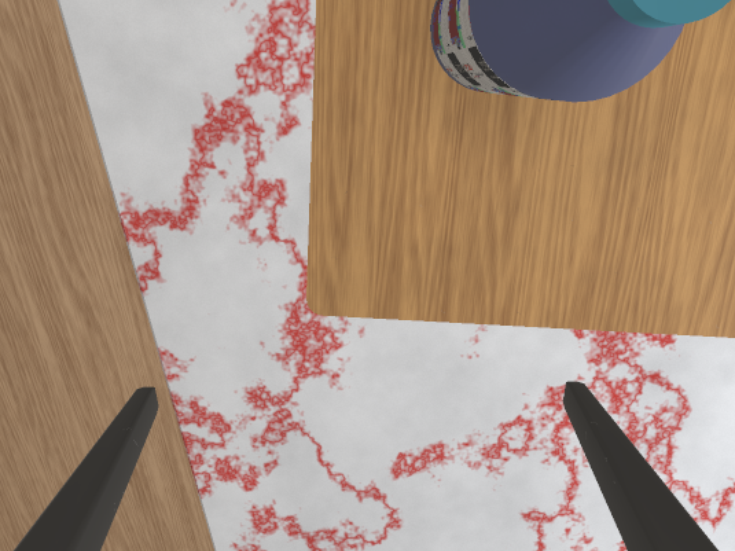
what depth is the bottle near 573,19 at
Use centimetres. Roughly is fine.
About 18 cm.
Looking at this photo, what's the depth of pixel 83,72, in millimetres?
About 361 mm.
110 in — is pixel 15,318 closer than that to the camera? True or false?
True.
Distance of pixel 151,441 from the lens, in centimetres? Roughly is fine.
About 124 cm.
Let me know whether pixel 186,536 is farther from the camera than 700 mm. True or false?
True.
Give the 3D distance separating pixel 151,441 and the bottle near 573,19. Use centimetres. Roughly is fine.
About 123 cm.
